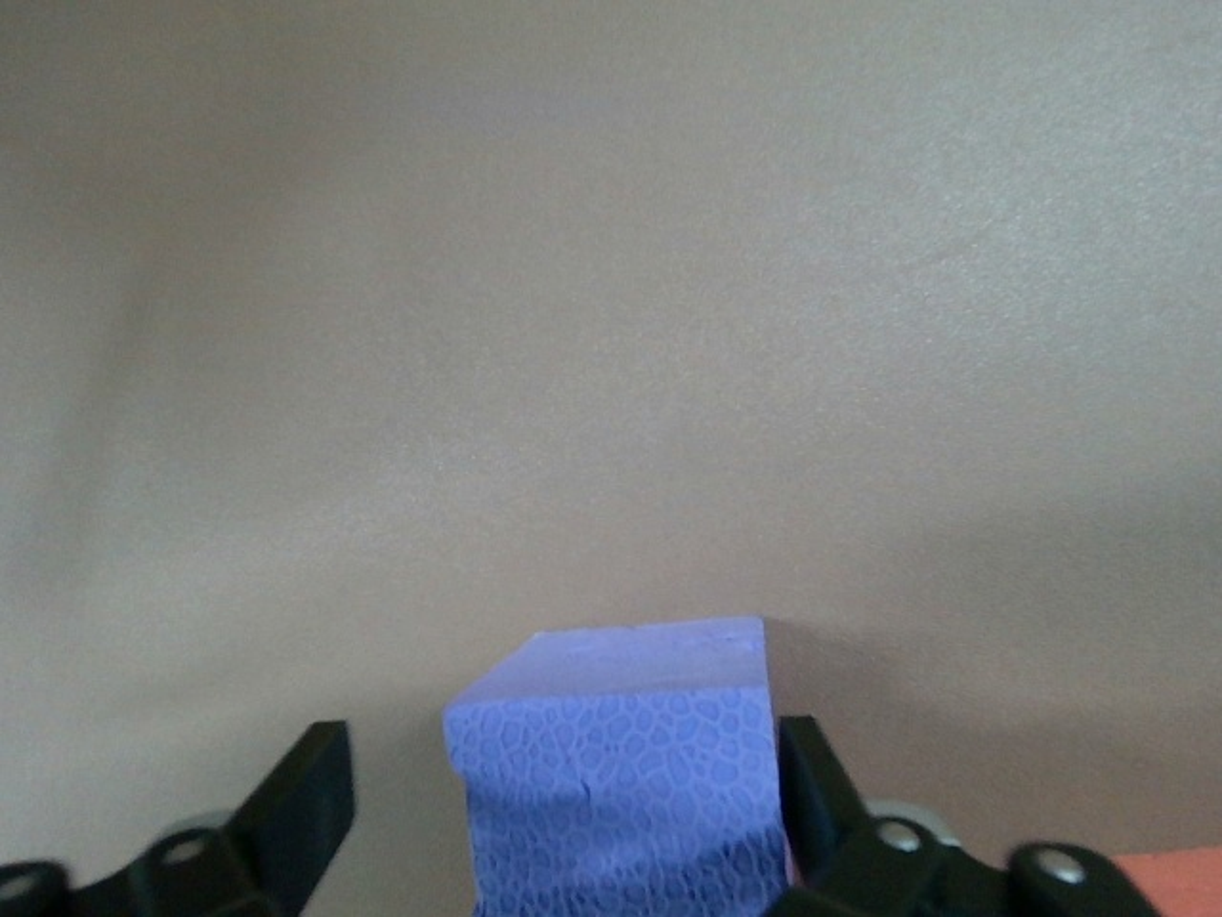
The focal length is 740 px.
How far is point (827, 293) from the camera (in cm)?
18.4
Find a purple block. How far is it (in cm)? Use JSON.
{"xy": [613, 753], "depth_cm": 13.1}
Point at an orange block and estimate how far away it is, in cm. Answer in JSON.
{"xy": [1180, 883], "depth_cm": 15.3}
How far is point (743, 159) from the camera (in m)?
0.190
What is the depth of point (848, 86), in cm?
18.5
